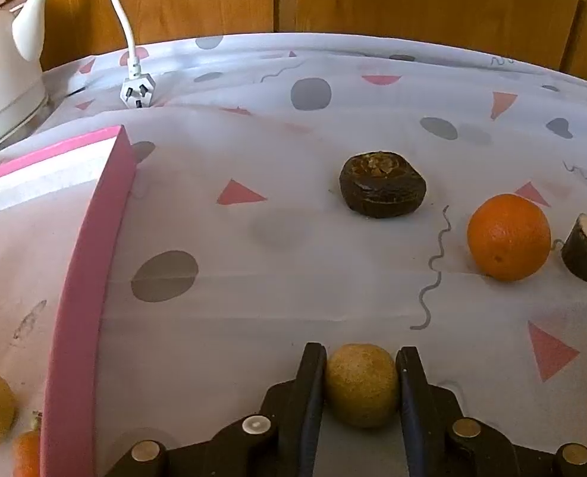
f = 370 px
From where the picture was taken, the pink-rimmed tray seen at [82, 275] is about 12.1 centimeters away.
The dark brown fruit seen at [383, 185] sits 17.0 centimeters from the camera.
Between the tan round fruit seen at [362, 386] and point [250, 75], the one closer to the camera is the tan round fruit seen at [362, 386].
The scene depth at point [172, 216] is 17.9 centimeters.
Comparing point [489, 116] with point [106, 83], the nearer to the camera is point [489, 116].
The range from the camera to point [466, 279] is 14.7 centimeters.
Looking through the camera, point [485, 116] is about 26.6 centimeters away.
The real-world distance between the dark brown fruit seen at [383, 185] and the tan round fruit seen at [362, 386] is approximately 10.2 centimeters.
